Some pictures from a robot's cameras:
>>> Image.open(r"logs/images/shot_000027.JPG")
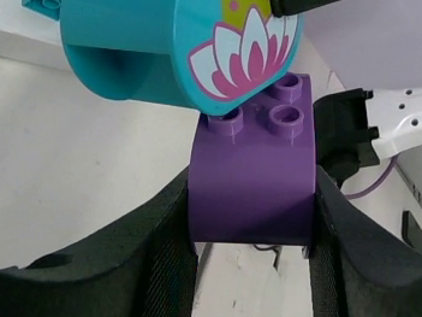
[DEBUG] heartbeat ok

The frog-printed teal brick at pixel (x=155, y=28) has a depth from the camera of 9.4 centimeters.
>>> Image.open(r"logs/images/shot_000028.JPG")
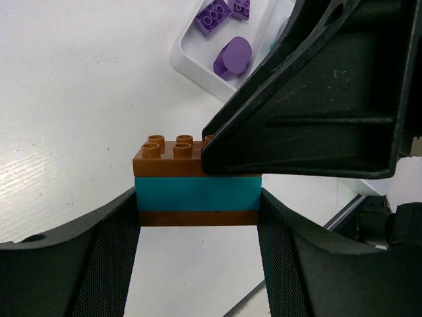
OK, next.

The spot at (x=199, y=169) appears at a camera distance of 12.5 centimeters.
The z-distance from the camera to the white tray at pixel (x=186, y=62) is 34.2 centimeters.
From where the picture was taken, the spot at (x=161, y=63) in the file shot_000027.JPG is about 11.0 centimeters away.
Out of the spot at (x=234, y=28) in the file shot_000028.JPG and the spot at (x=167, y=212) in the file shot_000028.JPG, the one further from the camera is the spot at (x=234, y=28) in the file shot_000028.JPG.
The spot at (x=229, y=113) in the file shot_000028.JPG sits 12.5 centimeters from the camera.
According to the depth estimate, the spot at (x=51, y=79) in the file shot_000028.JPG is 29.7 centimeters from the camera.
